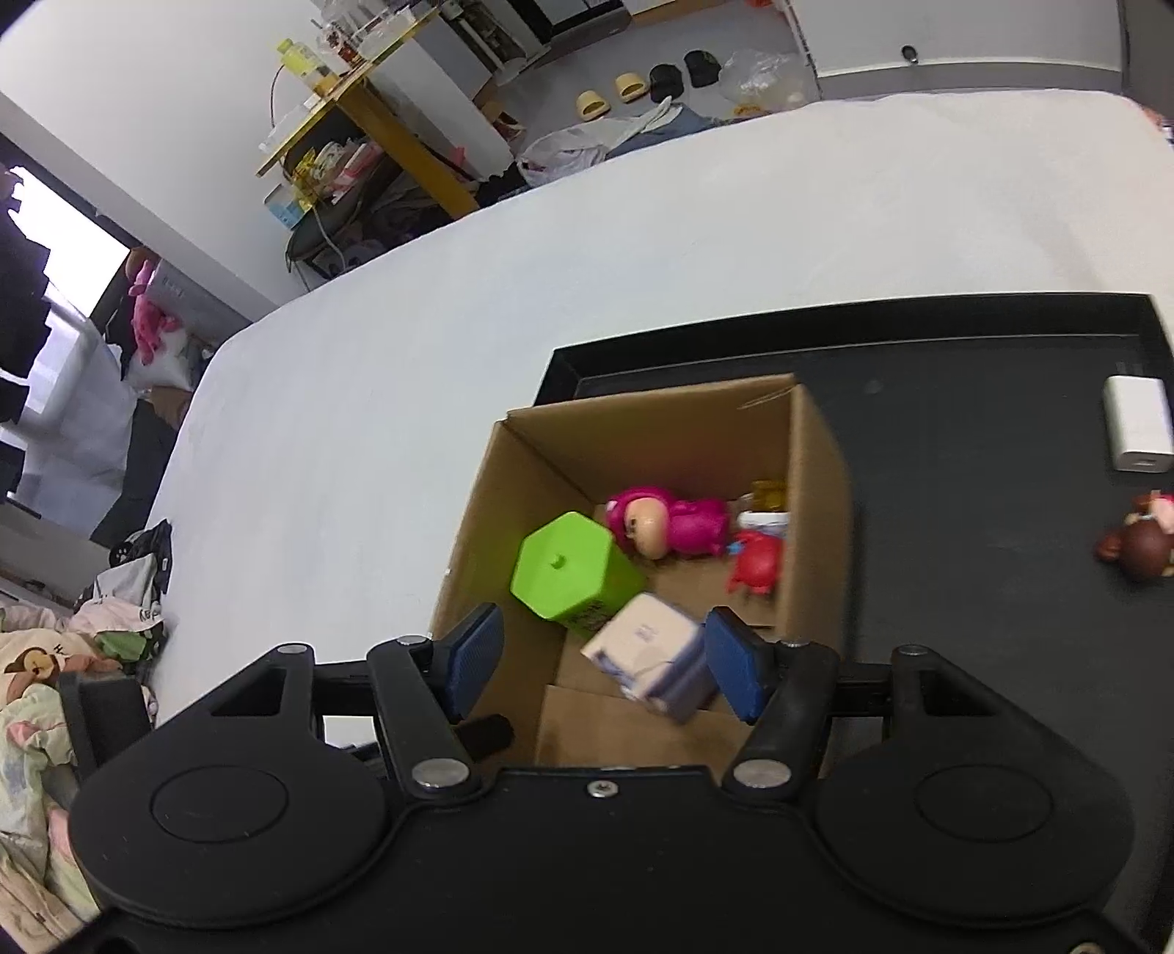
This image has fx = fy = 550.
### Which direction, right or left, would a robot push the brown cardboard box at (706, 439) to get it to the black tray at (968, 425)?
right

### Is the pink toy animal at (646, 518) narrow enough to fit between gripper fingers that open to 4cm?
yep

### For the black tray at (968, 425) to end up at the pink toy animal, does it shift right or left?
left

